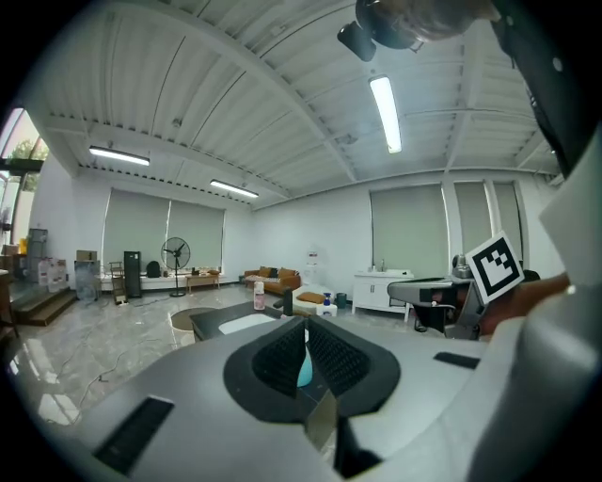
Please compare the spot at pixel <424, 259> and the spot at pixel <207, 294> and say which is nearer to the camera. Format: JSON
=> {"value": "spot at pixel <424, 259>"}
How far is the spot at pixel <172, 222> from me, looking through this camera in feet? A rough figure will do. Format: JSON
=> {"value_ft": 10}
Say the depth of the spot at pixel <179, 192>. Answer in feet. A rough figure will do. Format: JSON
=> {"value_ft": 10}
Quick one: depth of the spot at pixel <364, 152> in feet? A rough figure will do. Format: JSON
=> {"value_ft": 7}
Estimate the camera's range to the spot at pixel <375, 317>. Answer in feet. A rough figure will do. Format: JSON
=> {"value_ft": 7}
